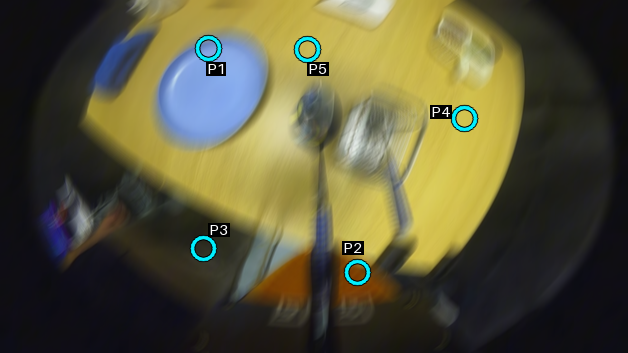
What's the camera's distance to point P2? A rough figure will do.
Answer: I'd estimate 10 cm.
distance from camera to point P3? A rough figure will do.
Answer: Close to 42 cm.
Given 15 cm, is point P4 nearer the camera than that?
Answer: no
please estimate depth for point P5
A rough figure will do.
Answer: 26 cm or so.
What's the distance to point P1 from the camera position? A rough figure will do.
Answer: It's 23 cm away.
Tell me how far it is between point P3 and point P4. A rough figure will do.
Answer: About 68 cm apart.
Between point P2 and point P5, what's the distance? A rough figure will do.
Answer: ~34 cm
